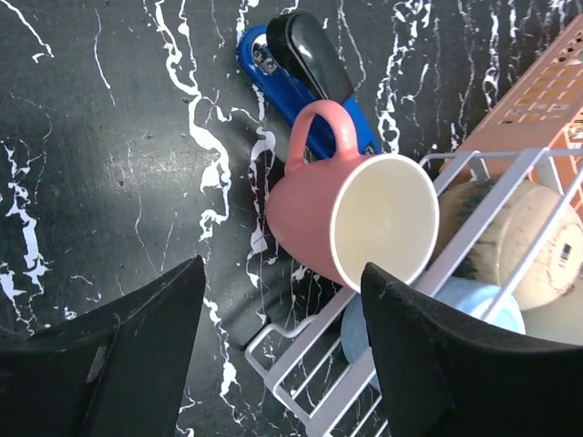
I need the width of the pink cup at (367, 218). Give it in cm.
My estimate is 11.2 centimeters.
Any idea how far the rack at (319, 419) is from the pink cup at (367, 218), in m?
~0.124 meters
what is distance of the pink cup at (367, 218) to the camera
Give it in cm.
Its depth is about 23.7 centimeters.
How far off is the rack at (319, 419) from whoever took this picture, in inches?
7.7 inches, roughly.
